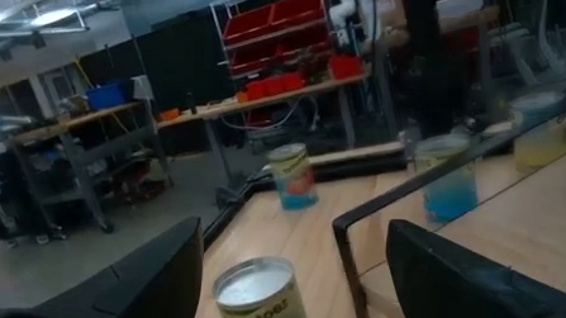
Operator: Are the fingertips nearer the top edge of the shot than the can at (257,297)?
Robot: Yes.
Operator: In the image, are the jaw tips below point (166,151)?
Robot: Yes.
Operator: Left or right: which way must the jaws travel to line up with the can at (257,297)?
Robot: Hmm, left.
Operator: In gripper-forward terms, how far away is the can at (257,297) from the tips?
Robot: 6.2 in ahead.
